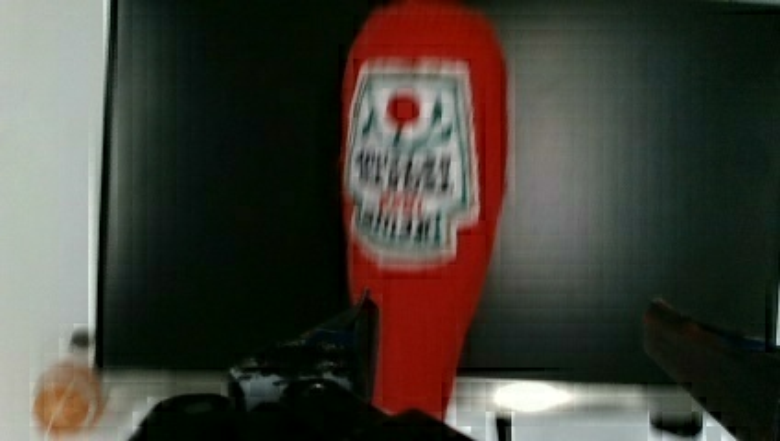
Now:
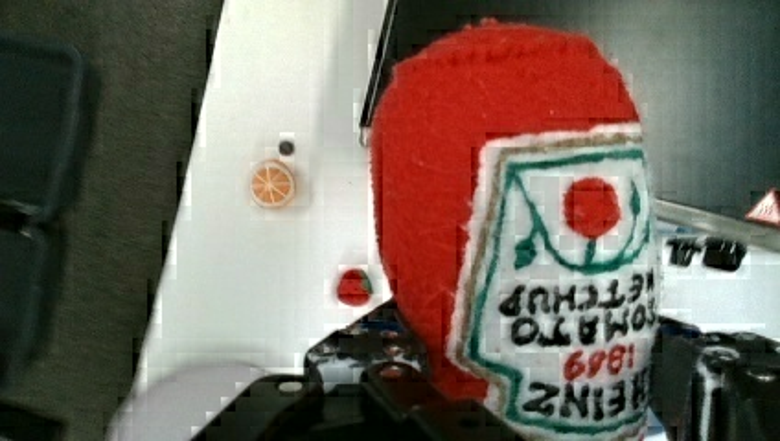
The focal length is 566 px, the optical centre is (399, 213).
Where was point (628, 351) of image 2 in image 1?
moved
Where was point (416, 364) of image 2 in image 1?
on the gripper
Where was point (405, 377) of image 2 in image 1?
on the gripper
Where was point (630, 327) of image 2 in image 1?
moved
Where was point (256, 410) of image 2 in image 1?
on the gripper
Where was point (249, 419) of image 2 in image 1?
on the gripper
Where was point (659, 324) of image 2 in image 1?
on the gripper
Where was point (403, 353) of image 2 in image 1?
on the gripper
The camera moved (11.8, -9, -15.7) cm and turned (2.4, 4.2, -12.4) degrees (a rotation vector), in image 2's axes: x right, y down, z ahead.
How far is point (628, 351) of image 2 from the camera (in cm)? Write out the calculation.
Same point in image 1: it moved, so can't triangulate
Estimated depth ≈ 12.6 cm
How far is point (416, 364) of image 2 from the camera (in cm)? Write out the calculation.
Same point in image 1: it moves with the camera, so can't triangulate
Estimated depth ≈ 11.5 cm
